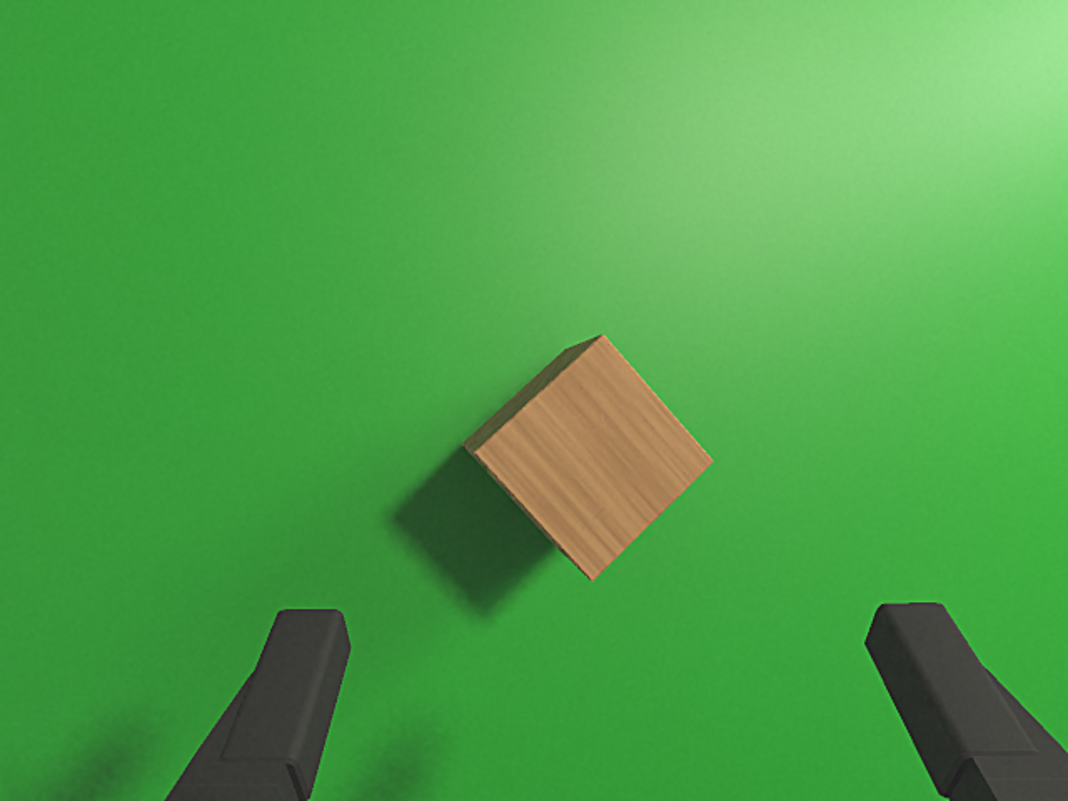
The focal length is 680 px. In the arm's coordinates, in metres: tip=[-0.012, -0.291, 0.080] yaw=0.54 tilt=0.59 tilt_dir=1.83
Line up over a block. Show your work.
Block: at (589, 454)
Spot straight below the gripper: (502, 508)
Error right in the picture ≈ 0.018 m
Error up in the picture ≈ 0.021 m
Picture right, in the arm's axes = (cos(yaw), sin(yaw)) = (cos(0.54), sin(0.54)) = (0.858, 0.514)
Picture up, in the arm's axes = (-sin(yaw), cos(yaw)) = (-0.514, 0.858)
Move = error right × picture right + error up × picture up = 0.018 × (0.858, 0.514) + 0.021 × (-0.514, 0.858) = (0.005, 0.027) m
Target = tip + move = (-0.012, -0.291) + (0.005, 0.027) = (-0.007, -0.264) m
Length of the move = √(0.005² + 0.027²) = 0.027 m
Already lined up (within 0.02 m)? 0.027 ≥ 0.02, so no
